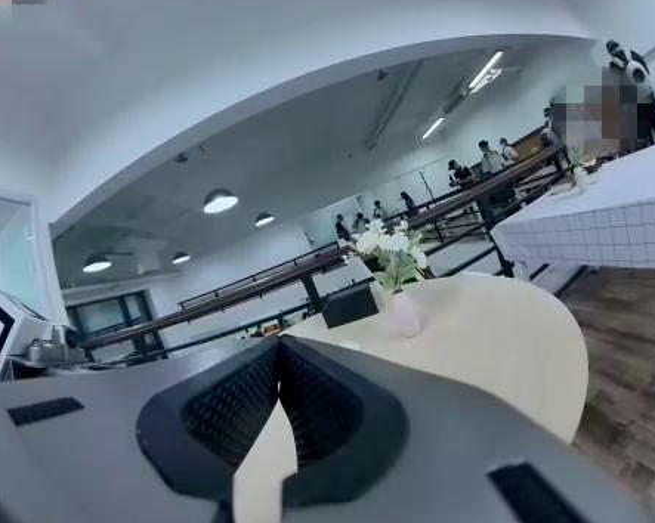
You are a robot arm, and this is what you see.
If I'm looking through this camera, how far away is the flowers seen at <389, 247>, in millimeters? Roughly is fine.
around 565 millimeters
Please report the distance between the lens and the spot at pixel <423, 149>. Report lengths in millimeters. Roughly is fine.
around 4427 millimeters
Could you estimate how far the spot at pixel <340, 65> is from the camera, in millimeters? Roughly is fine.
around 1202 millimeters
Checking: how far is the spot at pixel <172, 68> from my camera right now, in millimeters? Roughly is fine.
around 989 millimeters
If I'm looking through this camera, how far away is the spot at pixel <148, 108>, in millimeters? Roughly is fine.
around 1028 millimeters
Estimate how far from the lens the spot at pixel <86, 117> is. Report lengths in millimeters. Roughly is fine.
around 914 millimeters
